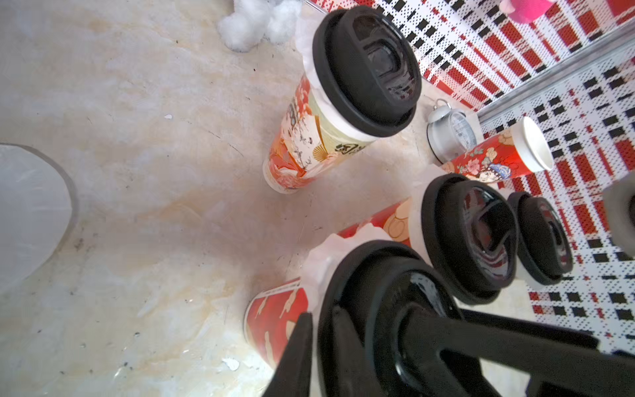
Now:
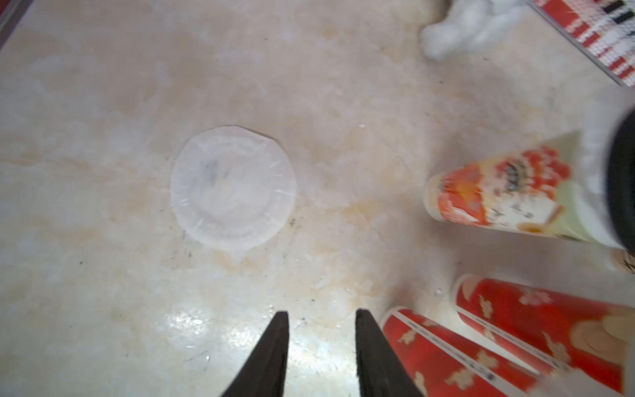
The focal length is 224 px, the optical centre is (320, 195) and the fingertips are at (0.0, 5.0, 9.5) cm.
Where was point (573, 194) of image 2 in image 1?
[315, 99]
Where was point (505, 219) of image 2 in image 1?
[305, 156]
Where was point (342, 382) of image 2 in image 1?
out of view
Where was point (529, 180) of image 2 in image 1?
[297, 107]
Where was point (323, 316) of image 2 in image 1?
[158, 347]
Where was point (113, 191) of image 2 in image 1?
out of view
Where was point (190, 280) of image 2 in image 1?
out of view
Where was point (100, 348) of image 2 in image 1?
out of view
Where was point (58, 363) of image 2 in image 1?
out of view
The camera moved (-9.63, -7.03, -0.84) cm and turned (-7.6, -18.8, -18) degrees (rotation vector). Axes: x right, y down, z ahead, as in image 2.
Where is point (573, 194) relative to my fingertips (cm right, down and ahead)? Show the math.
Same point in image 1: (315, 99)
Lens distortion: small
Corrected for the turn = (315, 99) rotated by (7.6, 18.8, 18) degrees = (433, 69)
Shift in x = 433 − 573 = -140 px
Pixels from centre = 433 − 320 = 113 px
Depth = (focal length × move right − pixels from centre × move ahead) ÷ shift = (224 × (-9.63) − 113 × (-0.84)) ÷ (-140) = (-2157.12 − (-94.92)) ÷ (-140) = -2062.2 ÷ (-140) = 14.7 cm
Right of the camera = (x − centre x) × depth ÷ focal length = (573 − 320) × 14.7 ÷ 224 = 16.6 cm
Down from the camera = (y − centre y) × depth ÷ focal length = (194 − 195) × 14.7 ÷ 224 = -0.1 cm
Offset = (right, down, depth) − fingertips = (16.6, -0.1, 14.7) − (0.0, 5.0, 9.5) = (16.6, -5.1, 5.2) cm
Would the fingertips close on that exact spot? no
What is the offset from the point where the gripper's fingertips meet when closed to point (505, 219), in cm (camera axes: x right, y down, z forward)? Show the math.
Same point in image 1: (305, 156)
Lens distortion: small
Corrected for the turn = (305, 156) rotated by (7.6, 18.8, 18) degrees = (399, 131)
Shift in x = 399 − 505 = -106 px
Pixels from centre = 399 − 320 = 79 px
Depth = (focal length × move right − pixels from centre × move ahead) ÷ shift = (224 × (-9.63) − 79 × (-0.84)) ÷ (-106) = (-2157.12 − (-66.36)) ÷ (-106) = -2090.76 ÷ (-106) = 19.7 cm
Right of the camera = (x − centre x) × depth ÷ focal length = (505 − 320) × 19.7 ÷ 224 = 16.3 cm
Down from the camera = (y − centre y) × depth ÷ focal length = (219 − 195) × 19.7 ÷ 224 = 2.1 cm
Offset = (right, down, depth) − fingertips = (16.3, 2.1, 19.7) − (0.0, 5.0, 9.5) = (16.3, -2.9, 10.2) cm
Would the fingertips close on that exact spot? no
